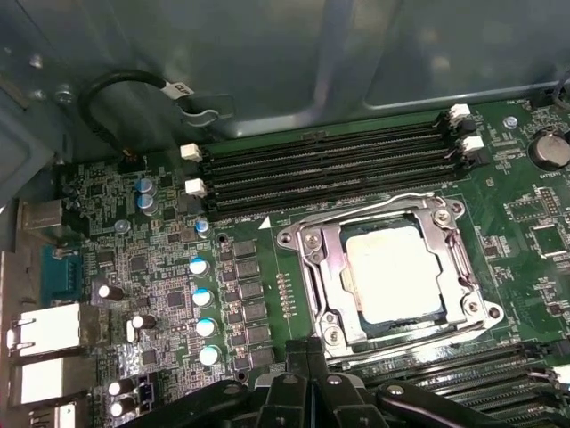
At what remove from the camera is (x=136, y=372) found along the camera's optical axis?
0.16 meters

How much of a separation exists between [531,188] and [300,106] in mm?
138

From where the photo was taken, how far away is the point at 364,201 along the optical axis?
0.19m

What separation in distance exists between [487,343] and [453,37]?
0.14 metres

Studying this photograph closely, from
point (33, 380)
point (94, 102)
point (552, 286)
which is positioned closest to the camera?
point (33, 380)

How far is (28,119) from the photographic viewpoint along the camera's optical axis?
126mm

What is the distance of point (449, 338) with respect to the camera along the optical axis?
0.17 meters

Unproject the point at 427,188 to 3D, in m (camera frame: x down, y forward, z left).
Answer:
(-0.016, 0.194, -0.080)

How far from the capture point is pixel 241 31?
0.14 meters

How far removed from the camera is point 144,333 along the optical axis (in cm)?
16.5

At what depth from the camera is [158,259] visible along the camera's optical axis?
177 millimetres

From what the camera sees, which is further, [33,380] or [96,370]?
[96,370]

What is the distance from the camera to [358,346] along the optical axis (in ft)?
0.54

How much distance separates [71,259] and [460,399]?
0.638 feet

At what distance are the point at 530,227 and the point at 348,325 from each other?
0.379 ft

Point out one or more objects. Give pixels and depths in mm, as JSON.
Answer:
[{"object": "green board", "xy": [160, 267], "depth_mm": 176}, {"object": "cpu cover", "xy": [326, 267], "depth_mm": 173}]

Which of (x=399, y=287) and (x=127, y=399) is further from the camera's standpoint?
(x=399, y=287)

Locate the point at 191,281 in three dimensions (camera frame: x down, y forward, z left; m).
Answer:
(0.031, 0.174, 0.045)
